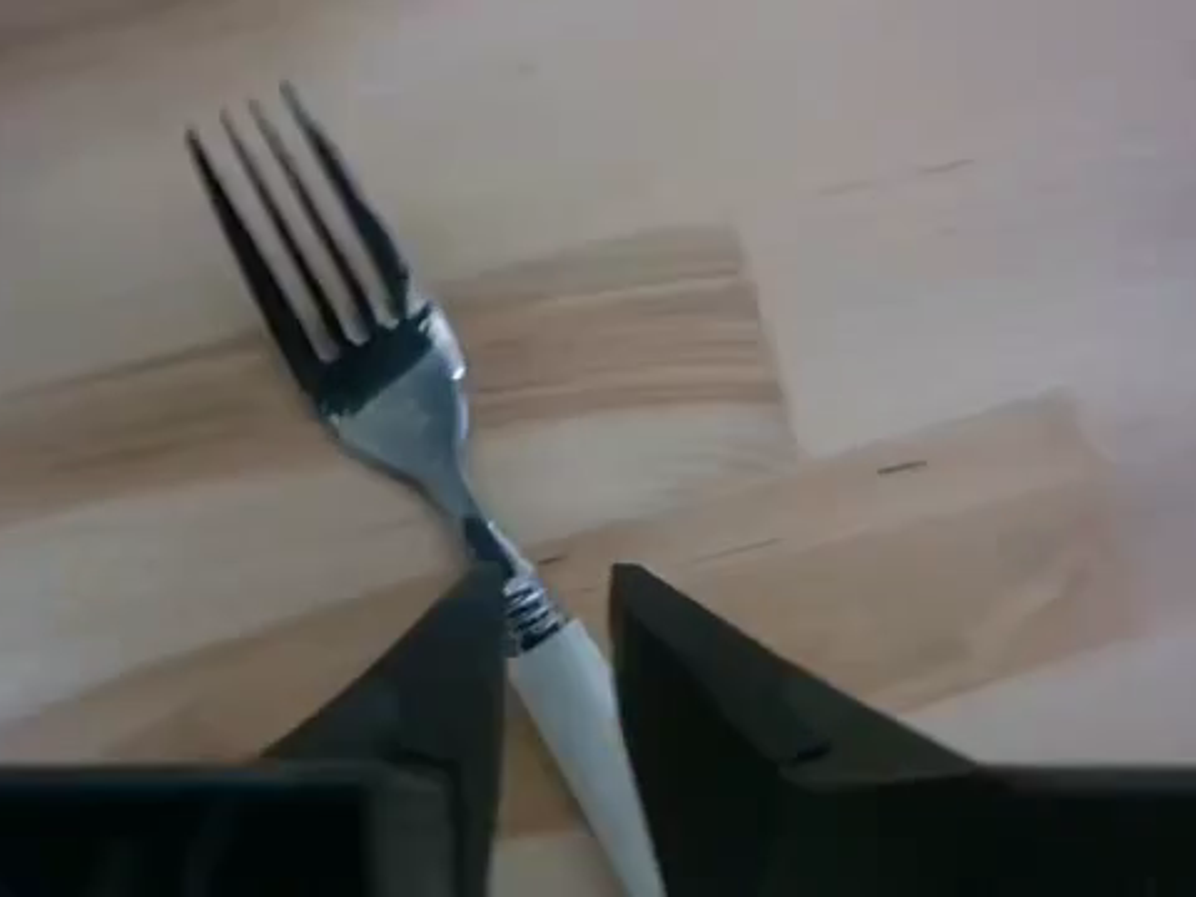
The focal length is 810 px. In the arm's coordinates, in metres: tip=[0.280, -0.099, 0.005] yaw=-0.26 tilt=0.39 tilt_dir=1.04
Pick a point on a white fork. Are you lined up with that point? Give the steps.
White fork: at (404, 412)
Spot straight below the gripper: (538, 581)
Error right in the image ~ -0.021 m
Error up in the image ~ 0.027 m
Image right, in the arm's axes = (cos(yaw), sin(yaw)) = (cos(-0.26), sin(-0.26)) = (0.966, -0.257)
Image up, in the arm's axes = (-sin(yaw), cos(yaw)) = (0.257, 0.966)
Move = error right * image right + error up * image up = -0.021 * (0.966, -0.257) + 0.027 * (0.257, 0.966) = (-0.013, 0.031) m
Target = tip + move = (0.280, -0.099) + (-0.013, 0.031) = (0.267, -0.068) m
Distance to move = sqrt((-0.013)**2 + 0.031**2) = 0.034 m
Lined up (within 0.02 m)? 0.034 >= 0.02, so no
